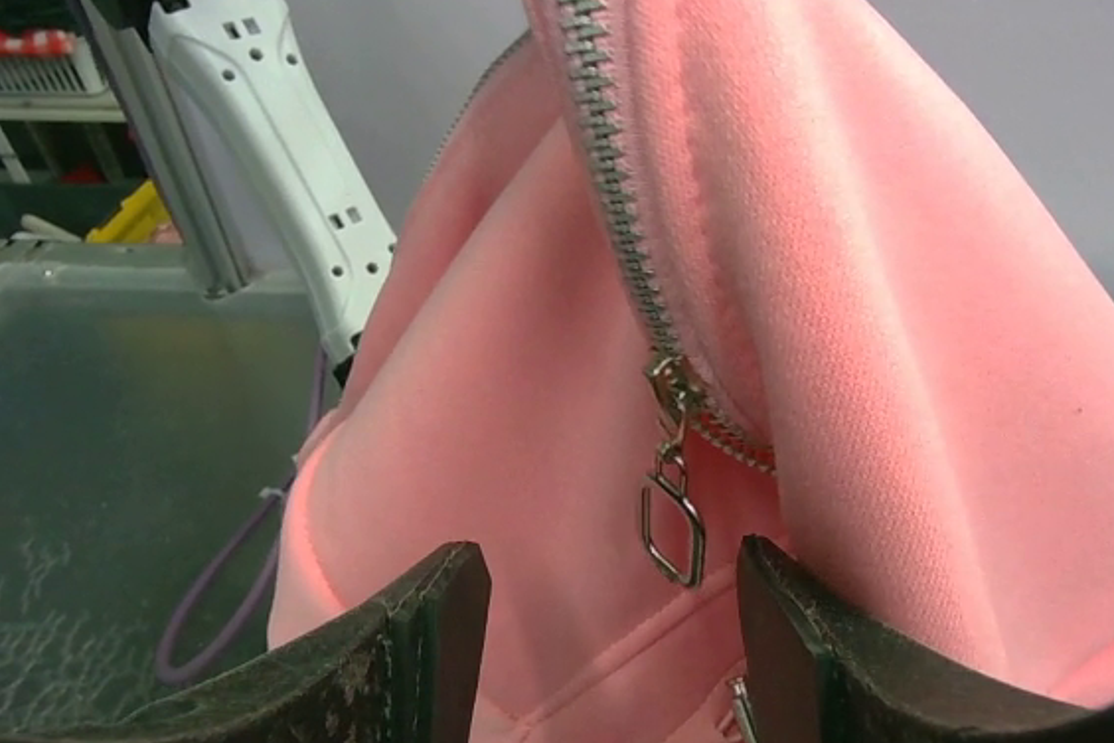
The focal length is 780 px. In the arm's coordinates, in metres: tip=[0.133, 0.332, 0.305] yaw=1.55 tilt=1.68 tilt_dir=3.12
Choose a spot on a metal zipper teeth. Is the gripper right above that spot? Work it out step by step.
Metal zipper teeth: pixel (593, 83)
Spot straight below the gripper: (606, 555)
Error right in the picture ≈ -0.003 m
Error up in the picture ≈ 0.004 m
Picture right, in the arm's axes = (cos(yaw), sin(yaw)) = (cos(1.55), sin(1.55)) = (0.021, 1.000)
Picture up, in the arm's axes = (-sin(yaw), cos(yaw)) = (-1.000, 0.021)
Move = error right × picture right + error up × picture up = -0.003 × (0.021, 1.000) + 0.004 × (-1.000, 0.021) = (-0.004, -0.003) m
Goal = tip + move = (0.133, 0.332) + (-0.004, -0.003) = (0.129, 0.329) m
Distance to move = √((-0.004)² + (-0.003)²) = 0.005 m
Lined up (within 0.02 m)? 0.005 < 0.02, so yes
